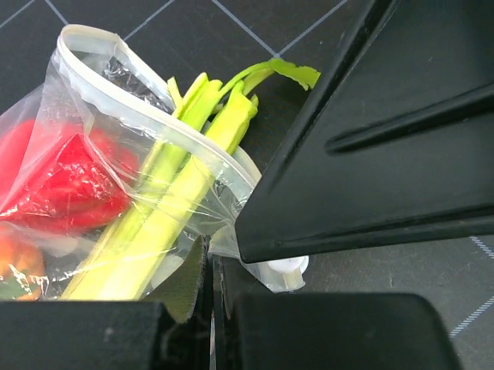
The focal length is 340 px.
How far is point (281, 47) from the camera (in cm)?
25.9
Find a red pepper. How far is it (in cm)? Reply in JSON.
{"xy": [51, 177], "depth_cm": 19.3}
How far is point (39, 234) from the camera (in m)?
0.20
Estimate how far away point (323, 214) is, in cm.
7.7
